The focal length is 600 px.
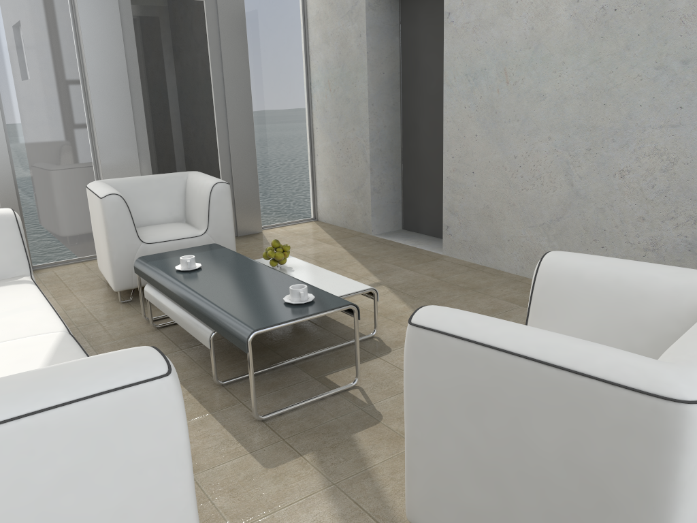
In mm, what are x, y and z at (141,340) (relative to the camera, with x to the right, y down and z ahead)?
(-1102, 423, 3220)

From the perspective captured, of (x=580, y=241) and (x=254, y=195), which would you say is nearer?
(x=580, y=241)

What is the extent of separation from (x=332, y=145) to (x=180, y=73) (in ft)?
4.84

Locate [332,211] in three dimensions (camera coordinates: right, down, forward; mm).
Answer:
(-154, -483, 5826)

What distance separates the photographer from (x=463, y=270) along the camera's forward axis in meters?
4.23

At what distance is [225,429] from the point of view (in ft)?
7.65

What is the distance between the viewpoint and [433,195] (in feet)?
16.8

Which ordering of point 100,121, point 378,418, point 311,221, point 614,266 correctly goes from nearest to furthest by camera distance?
point 614,266 → point 378,418 → point 100,121 → point 311,221

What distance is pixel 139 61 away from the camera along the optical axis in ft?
15.6

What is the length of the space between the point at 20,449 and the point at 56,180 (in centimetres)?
401

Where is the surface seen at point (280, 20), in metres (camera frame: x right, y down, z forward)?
(-0.62, -2.18, 5.45)

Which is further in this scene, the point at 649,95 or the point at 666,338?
the point at 649,95

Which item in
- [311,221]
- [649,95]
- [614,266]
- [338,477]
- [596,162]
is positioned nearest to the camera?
[614,266]

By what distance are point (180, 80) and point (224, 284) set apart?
2.79 m

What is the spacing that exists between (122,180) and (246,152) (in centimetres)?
143

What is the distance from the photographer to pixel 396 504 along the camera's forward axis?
6.15ft

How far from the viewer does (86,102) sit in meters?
4.66

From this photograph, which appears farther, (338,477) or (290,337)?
(290,337)

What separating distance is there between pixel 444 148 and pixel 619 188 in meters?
1.40

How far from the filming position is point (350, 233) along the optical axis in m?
5.46

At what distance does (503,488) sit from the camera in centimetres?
140

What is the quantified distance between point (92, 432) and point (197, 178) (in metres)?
3.21

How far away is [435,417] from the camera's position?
150 cm
